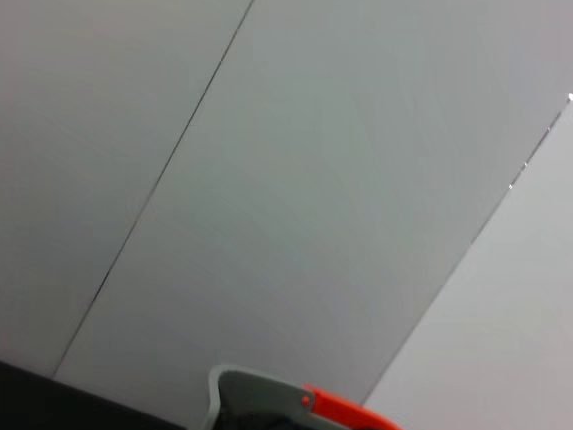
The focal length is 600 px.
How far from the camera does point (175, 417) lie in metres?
0.803

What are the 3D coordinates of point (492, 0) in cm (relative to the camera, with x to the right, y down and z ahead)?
(23.4, -24.4, 69.0)

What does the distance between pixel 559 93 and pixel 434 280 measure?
0.282 m

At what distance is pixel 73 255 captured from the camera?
2.296ft

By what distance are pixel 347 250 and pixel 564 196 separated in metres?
0.260

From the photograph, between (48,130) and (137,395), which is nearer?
(48,130)

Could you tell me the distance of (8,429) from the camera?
652 mm

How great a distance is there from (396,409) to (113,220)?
0.429 m

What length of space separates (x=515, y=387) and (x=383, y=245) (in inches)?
8.99

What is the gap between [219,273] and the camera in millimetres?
745

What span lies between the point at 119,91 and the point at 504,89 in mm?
449

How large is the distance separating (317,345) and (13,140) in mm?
447

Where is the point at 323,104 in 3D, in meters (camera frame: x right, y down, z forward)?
(0.043, -0.127, 0.695)

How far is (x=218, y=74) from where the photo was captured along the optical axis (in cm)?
65.9

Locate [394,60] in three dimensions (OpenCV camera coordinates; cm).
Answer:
(12.4, -17.7, 69.2)

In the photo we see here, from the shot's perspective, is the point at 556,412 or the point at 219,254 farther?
the point at 219,254

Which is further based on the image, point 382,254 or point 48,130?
point 382,254

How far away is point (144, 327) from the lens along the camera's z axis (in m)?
0.750

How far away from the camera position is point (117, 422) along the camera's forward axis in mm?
736

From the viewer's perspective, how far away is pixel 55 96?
24.98 inches

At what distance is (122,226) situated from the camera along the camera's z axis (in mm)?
699
